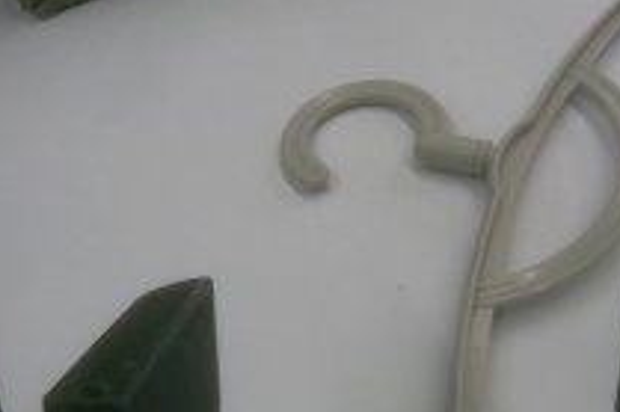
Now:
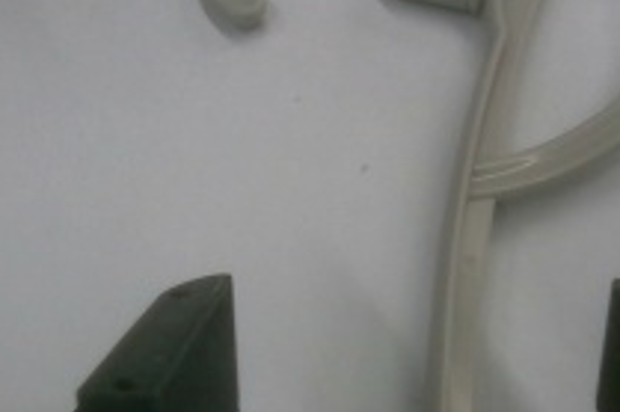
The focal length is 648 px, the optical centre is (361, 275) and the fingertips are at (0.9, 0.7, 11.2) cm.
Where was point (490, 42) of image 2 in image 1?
[491, 196]
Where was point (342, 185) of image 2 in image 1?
[383, 300]
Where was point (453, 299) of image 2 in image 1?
[463, 380]
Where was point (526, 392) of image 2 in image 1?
out of view
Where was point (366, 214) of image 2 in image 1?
[400, 321]
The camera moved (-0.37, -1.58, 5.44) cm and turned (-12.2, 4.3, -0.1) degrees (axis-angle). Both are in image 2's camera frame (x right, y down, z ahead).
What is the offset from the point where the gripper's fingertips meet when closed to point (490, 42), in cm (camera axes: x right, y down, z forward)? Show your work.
In image 1: (491, 196)
Lens distortion: small
Without the rotation = (491, 196) rotated by (12.2, -4.3, 0.1) degrees = (446, 52)
Parallax in x = 446 − 490 = -44 px
Pixels from centre = 446 − 361 = 85 px
Depth = (focal length × move right − pixels from centre × move ahead) ÷ parallax = (648 × (-0.37) − 85 × 5.44) ÷ (-44) = (-239.76 − 462.4) ÷ (-44) = -702.16 ÷ (-44) = 16.0 cm
Right of the camera = (x − centre x) × depth ÷ focal length = (490 − 361) × 16.0 ÷ 648 = 3.2 cm
Down from the camera = (y − centre y) × depth ÷ focal length = (42 − 275) × 16.0 ÷ 648 = -5.8 cm
Offset = (right, down, depth) − fingertips = (3.2, -5.8, 16.0) − (0.9, 0.7, 11.2) = (2.3, -6.5, 4.8) cm
If I closed now, would that point be between the fingertips? no
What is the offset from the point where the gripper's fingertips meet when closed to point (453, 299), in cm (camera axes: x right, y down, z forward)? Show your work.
In image 1: (463, 380)
Lens distortion: small
Without the rotation = (463, 380) rotated by (12.2, -4.3, 0.1) degrees = (413, 241)
Parallax in y = 241 − 299 = -58 px
Pixels from centre = 241 − 275 = -34 px
Depth = (focal length × move down − pixels from centre × move ahead) ÷ parallax = (648 × (-1.58) − (-34) × 5.44) ÷ (-58) = (-1023.84 − (-184.96)) ÷ (-58) = -838.88 ÷ (-58) = 14.5 cm
Right of the camera = (x − centre x) × depth ÷ focal length = (453 − 361) × 14.5 ÷ 648 = 2.1 cm
Down from the camera = (y − centre y) × depth ÷ focal length = (299 − 275) × 14.5 ÷ 648 = 0.5 cm
Offset = (right, down, depth) − fingertips = (2.1, 0.5, 14.5) − (0.9, 0.7, 11.2) = (1.2, -0.2, 3.3) cm
If I closed now, would that point be between the fingertips? no
